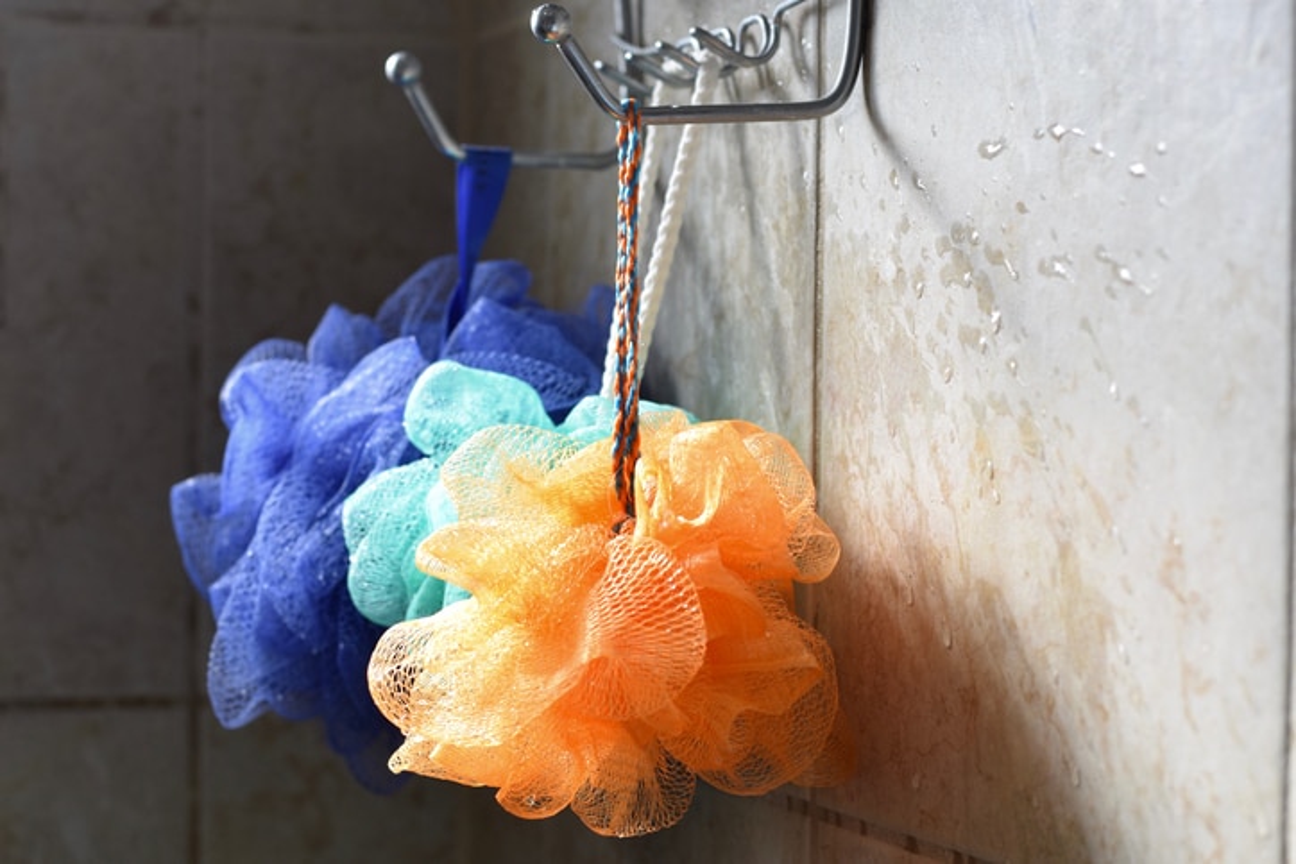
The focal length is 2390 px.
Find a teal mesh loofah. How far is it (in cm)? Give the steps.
Position in the image: (421, 492)
Endpoints: (353, 600), (521, 381)
Apparent size = sqrt((521 - 353)**2 + (600 - 381)**2) = 276 px
True size ~ 6.8 cm
Distance from the camera = focal length * true size / apparent size = 2390 * 6.8 / 276 = 58.9 cm
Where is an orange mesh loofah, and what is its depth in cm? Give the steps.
Position in the image: (620, 626)
Endpoints: (373, 687), (835, 562)
Apparent size = sqrt((835 - 373)**2 + (687 - 562)**2) = 479 px
True size ~ 10.6 cm
Distance from the camera = focal length * true size / apparent size = 2390 * 10.6 / 479 = 52.9 cm
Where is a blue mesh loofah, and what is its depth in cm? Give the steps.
Position in the image: (312, 480)
Endpoints: (215, 712), (487, 262)
Apparent size = sqrt((487 - 215)**2 + (712 - 262)**2) = 526 px
True size ~ 14.5 cm
Distance from the camera = focal length * true size / apparent size = 2390 * 14.5 / 526 = 65.9 cm
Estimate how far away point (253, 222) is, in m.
0.83
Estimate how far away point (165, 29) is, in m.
0.82
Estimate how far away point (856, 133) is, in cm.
56.9
